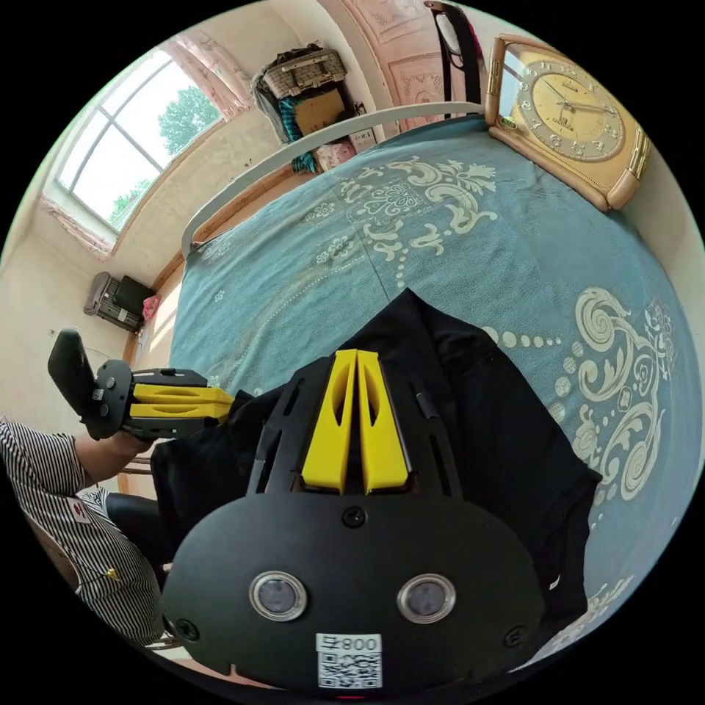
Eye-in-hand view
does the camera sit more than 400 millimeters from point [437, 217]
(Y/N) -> N
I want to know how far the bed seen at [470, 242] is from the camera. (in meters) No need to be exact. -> Roughly 0.22 meters.
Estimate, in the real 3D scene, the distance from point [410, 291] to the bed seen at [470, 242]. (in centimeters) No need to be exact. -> ~12 centimeters
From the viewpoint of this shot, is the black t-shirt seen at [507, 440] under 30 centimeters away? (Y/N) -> Y
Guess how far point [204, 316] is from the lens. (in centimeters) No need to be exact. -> Estimated at 36 centimeters.
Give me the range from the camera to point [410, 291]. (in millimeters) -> That's 215 millimeters.
